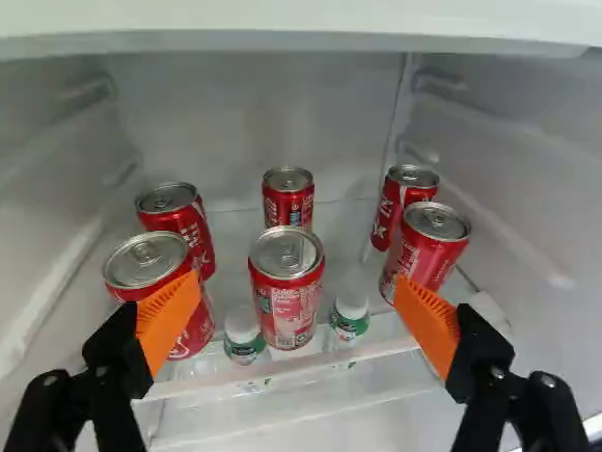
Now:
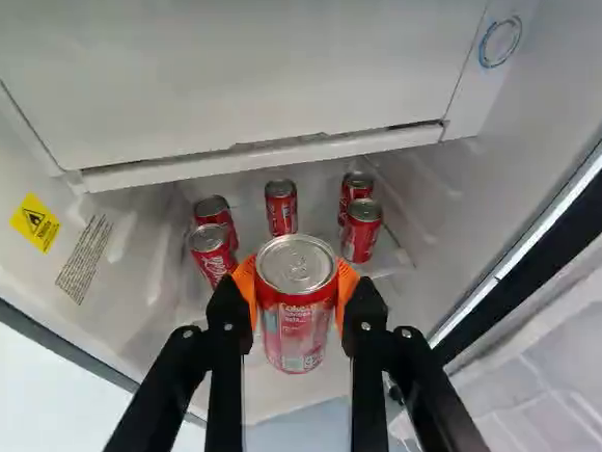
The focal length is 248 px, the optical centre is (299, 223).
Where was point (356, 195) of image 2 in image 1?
[411, 199]
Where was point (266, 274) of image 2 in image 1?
moved
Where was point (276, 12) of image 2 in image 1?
out of view
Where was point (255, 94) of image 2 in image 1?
out of view
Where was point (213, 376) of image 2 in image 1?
on the gripper
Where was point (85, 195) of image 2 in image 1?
out of view
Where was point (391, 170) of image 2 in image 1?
[468, 163]
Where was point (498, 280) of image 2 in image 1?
out of view
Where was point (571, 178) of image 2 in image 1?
out of view
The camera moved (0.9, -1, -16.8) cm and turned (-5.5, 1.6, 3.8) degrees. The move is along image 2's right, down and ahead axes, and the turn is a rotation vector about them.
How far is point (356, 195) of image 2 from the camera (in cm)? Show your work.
Match in image 1: (411, 199)
Lens distortion: small
Without the rotation = (411, 199) rotated by (5.5, -1.6, -3.8) degrees = (402, 168)
Disparity in x = 402 - 356 = 46 px
Pixels from centre = 402 - 299 = 103 px
Depth = (focal length * move right - pixels from centre * move ahead) / disparity = (248 * 0.9 - 103 * (-16.8)) / 46 = (223.2 - (-1730.4)) / 46 = 1953.6 / 46 = 42.5 cm
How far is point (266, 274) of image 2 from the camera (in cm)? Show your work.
Match in image 1: it moved, so can't triangulate
Estimated depth ≈ 15.2 cm
